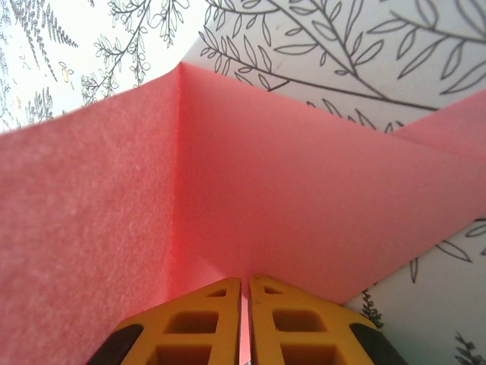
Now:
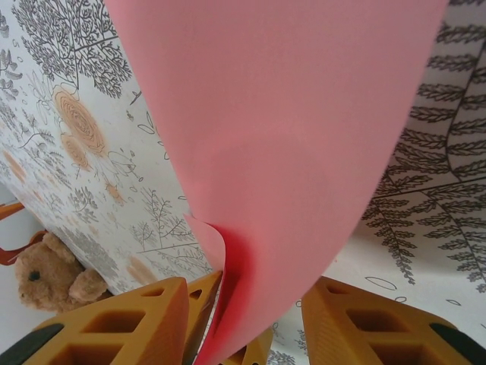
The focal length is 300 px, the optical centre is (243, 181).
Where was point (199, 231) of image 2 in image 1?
hidden
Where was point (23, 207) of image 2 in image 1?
out of view
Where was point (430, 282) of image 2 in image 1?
out of view
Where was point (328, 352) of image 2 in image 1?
on the gripper
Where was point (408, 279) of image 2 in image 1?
out of view
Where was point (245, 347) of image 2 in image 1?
out of view
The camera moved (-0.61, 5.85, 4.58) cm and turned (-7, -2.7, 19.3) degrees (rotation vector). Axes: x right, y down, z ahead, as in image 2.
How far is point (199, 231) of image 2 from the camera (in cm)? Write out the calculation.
In image 1: hidden, so can't triangulate
Depth ≈ 14.6 cm
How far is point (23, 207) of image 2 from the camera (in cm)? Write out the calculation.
In image 1: out of view, so can't triangulate
Depth ≈ 59.7 cm
